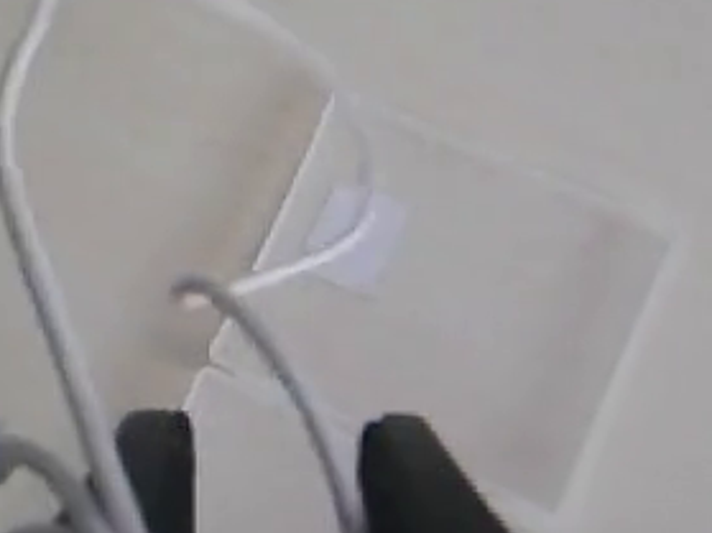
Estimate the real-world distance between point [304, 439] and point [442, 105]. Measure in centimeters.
29.4 cm.

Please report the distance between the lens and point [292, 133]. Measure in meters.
0.396 m.

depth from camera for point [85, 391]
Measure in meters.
0.378 m.

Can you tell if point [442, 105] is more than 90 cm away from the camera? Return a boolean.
False

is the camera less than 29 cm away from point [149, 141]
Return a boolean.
False

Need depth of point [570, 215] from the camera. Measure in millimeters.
385 mm.

